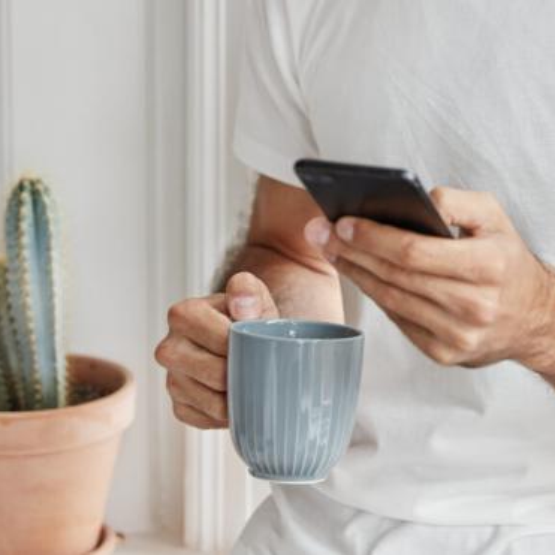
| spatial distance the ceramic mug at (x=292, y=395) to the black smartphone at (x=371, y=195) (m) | 0.19 |
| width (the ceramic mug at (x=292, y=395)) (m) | 0.09 |
